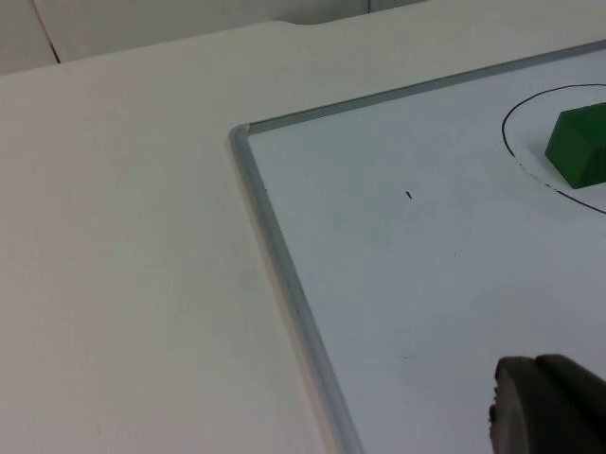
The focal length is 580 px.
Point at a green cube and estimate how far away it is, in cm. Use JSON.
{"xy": [575, 151], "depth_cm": 49.9}
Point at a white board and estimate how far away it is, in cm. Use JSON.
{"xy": [442, 264], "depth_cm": 46.7}
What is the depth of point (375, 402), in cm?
39.3
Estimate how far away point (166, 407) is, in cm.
40.0
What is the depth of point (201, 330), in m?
0.439
